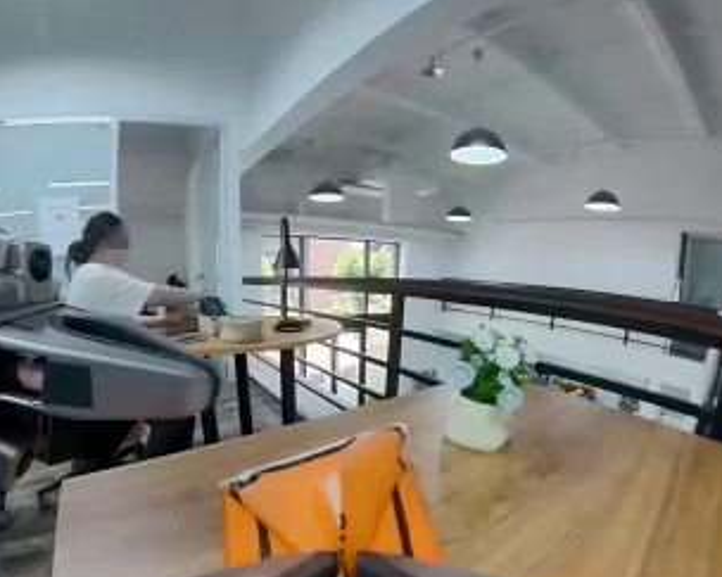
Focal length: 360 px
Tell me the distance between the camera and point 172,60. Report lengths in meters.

About 2.81 meters

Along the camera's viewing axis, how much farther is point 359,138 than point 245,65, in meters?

About 3.14 meters

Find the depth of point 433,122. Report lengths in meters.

About 5.54 meters

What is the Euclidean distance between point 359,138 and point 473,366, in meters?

About 6.38 meters

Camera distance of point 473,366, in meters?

About 0.49 meters

